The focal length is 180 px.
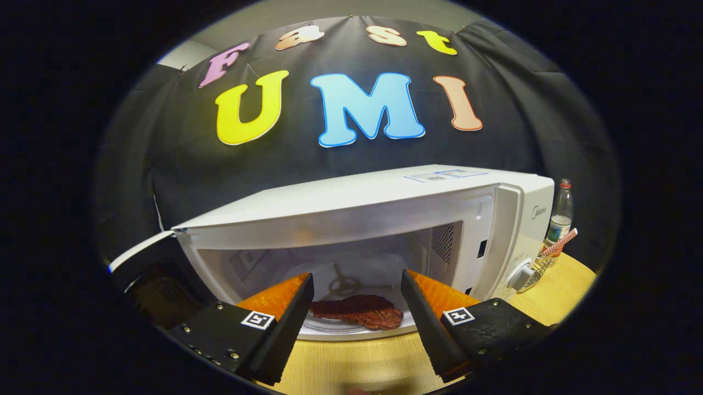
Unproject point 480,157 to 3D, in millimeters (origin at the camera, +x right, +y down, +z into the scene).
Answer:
(439, -193, 504)

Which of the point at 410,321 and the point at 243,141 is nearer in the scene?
the point at 410,321

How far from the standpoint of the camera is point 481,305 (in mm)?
64

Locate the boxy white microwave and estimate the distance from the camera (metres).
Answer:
(384, 219), 0.102 metres

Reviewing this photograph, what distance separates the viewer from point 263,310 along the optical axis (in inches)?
3.03

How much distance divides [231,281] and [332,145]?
18.15 inches

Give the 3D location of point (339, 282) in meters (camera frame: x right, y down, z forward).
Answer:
(-0.029, 0.151, 0.275)

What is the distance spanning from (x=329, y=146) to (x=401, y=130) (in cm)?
22.6

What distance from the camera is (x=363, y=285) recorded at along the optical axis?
0.263m

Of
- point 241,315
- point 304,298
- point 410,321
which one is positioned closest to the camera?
point 241,315

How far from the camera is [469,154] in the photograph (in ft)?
1.662

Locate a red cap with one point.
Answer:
(565, 185)

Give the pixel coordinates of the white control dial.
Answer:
(520, 276)

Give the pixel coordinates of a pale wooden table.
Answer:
(351, 362)

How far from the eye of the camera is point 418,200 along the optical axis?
10.0cm

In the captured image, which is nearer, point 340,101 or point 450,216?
point 450,216

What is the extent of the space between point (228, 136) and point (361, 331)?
2.260 feet

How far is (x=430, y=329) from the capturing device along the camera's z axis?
66mm

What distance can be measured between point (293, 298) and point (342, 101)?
56.7 centimetres

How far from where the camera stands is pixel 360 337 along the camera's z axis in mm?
171

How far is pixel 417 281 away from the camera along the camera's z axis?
12.0 centimetres

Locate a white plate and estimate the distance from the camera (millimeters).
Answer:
(351, 328), 176 millimeters
